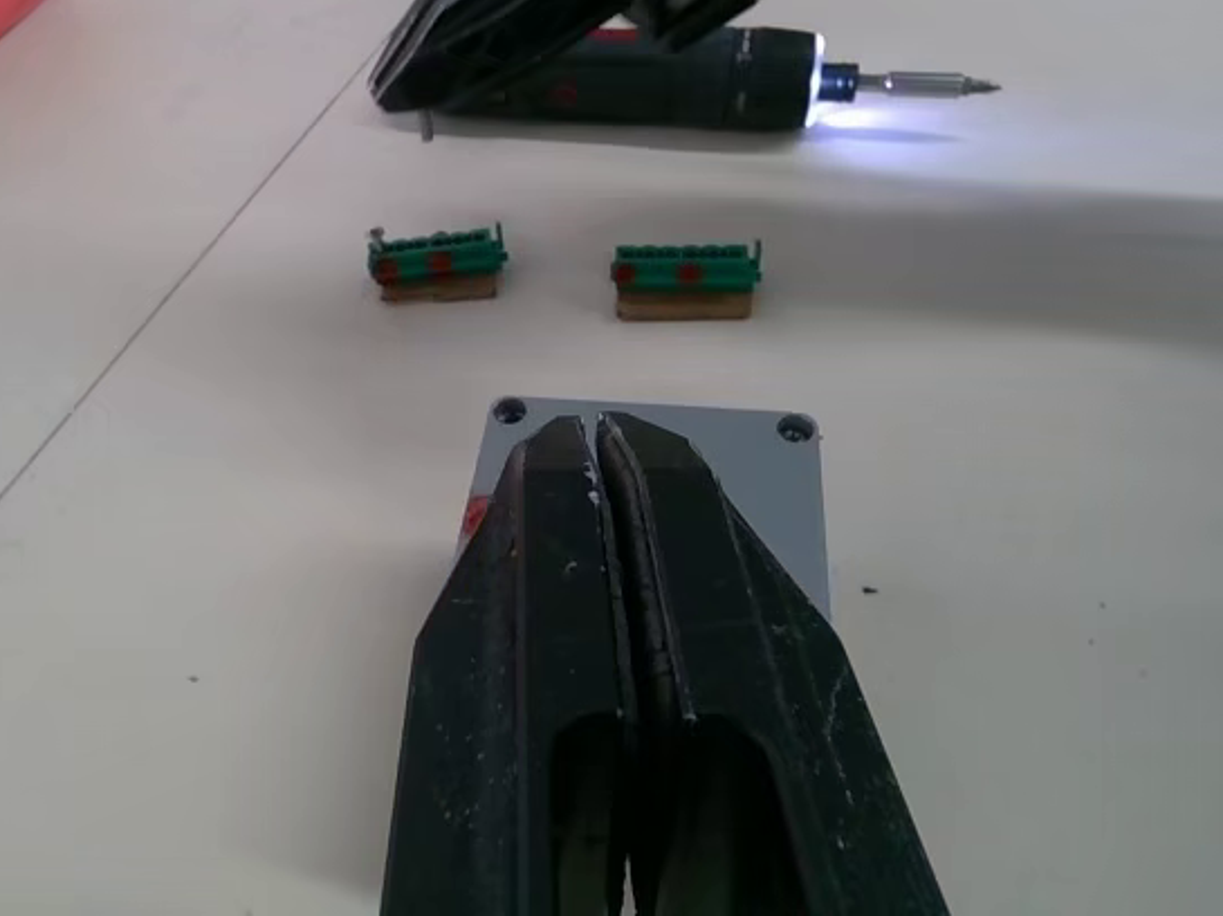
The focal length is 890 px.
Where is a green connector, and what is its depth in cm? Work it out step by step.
Location: (663, 270)
Endpoints: (611, 267), (759, 267)
Size in pixels = 759 - 611 = 148 px
True size ~ 4.7 cm
Depth = focal length * true size / size in pixels = 890 * 4.7 / 148 = 28.3 cm
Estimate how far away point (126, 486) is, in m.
0.274
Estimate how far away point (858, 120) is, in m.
0.362
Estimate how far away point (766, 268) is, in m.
0.306
